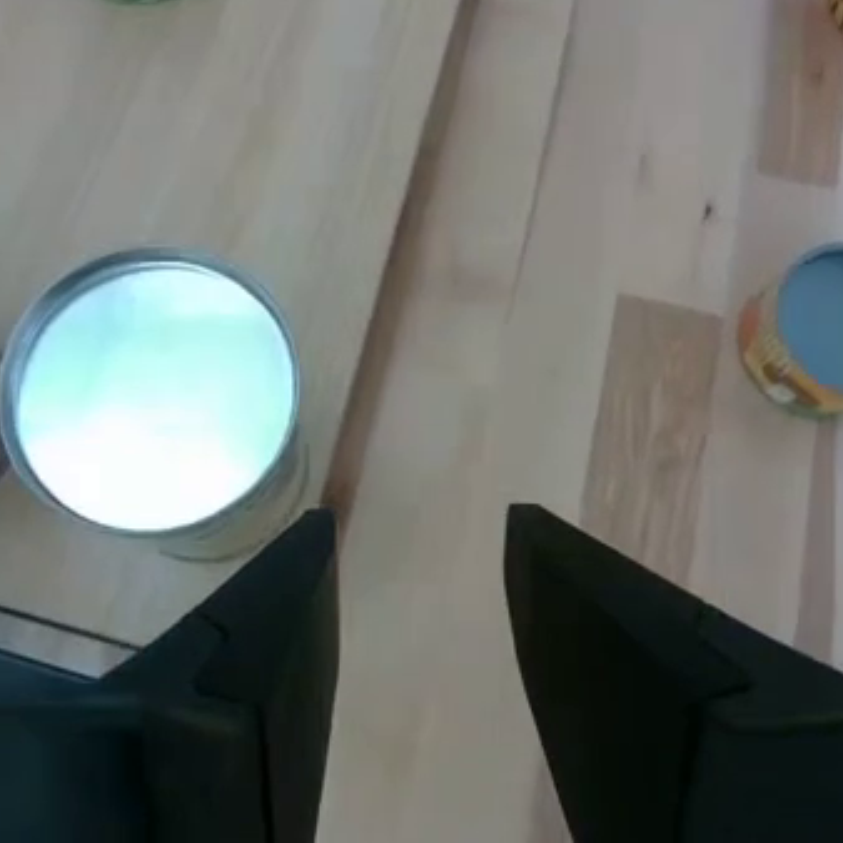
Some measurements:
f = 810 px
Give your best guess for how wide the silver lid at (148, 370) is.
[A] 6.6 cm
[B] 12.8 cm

[A]

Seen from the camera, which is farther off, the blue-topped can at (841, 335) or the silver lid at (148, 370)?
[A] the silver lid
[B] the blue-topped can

[B]

